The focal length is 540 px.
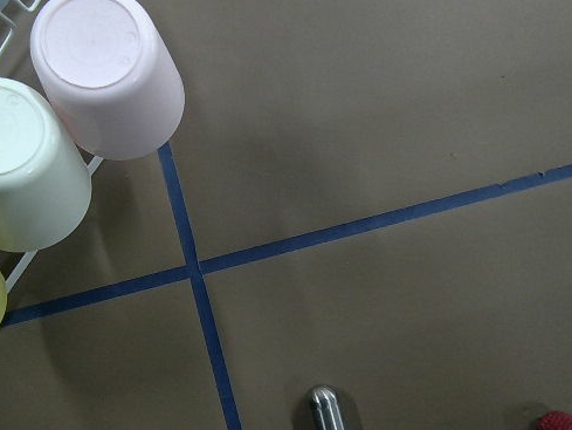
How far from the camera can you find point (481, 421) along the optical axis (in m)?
0.394

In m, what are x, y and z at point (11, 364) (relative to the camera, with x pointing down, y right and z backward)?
(0.106, -0.195, -0.373)

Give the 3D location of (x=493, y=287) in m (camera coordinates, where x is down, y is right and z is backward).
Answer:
(0.053, 0.150, -0.402)

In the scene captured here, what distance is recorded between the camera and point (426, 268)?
1.312 ft

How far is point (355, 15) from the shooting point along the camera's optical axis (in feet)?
1.352

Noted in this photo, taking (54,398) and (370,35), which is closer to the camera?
(54,398)

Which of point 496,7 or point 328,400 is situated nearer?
point 328,400

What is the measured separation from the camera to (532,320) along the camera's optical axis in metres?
0.402

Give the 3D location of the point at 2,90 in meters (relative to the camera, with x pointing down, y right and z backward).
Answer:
(-0.057, -0.129, -0.242)

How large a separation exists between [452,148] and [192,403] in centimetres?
26.4

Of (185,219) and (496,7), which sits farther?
(496,7)

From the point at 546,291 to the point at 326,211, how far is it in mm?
170

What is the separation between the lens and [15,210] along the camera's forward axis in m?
0.252

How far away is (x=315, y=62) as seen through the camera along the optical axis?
0.407m

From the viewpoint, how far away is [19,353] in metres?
0.374

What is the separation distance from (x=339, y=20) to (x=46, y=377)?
336 millimetres

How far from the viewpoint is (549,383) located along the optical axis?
1.310 feet

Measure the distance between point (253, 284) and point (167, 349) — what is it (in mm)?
77

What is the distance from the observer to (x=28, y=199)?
0.823 ft

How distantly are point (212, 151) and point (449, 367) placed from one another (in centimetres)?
23.1

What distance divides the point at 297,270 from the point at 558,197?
19.9 centimetres
